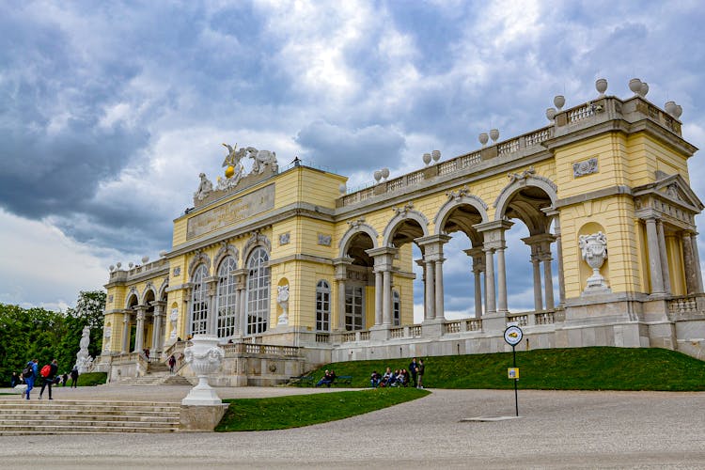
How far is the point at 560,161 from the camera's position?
89.6 feet

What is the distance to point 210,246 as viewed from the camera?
45.2 metres

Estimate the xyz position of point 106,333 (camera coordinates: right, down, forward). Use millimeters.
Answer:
(-23411, 9355, 61594)

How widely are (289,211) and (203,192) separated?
12.5 m

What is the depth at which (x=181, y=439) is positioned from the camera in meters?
13.7

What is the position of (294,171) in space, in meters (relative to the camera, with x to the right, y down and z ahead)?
(-3.48, -3.82, 38.97)

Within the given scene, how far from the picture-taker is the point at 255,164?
43250 millimetres

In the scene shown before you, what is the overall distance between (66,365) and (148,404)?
176ft

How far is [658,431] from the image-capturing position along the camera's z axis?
1128 centimetres

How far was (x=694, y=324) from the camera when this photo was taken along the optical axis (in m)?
22.9

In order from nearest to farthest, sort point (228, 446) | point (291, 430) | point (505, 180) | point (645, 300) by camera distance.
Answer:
1. point (228, 446)
2. point (291, 430)
3. point (645, 300)
4. point (505, 180)

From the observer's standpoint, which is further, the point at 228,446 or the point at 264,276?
the point at 264,276

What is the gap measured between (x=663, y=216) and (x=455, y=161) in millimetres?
10508

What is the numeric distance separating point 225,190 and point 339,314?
1356 centimetres

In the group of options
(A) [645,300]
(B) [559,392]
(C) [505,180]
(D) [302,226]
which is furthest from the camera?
(D) [302,226]

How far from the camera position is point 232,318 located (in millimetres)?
42656

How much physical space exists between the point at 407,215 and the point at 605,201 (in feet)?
38.1

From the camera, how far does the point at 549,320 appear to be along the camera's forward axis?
88.7 feet

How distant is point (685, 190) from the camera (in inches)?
1089

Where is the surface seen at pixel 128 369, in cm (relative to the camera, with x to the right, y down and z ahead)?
(-1442, 868, 4159)

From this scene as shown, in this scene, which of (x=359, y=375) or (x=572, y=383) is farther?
(x=359, y=375)

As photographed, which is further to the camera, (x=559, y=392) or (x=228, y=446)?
(x=559, y=392)

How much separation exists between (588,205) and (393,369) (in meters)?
11.5
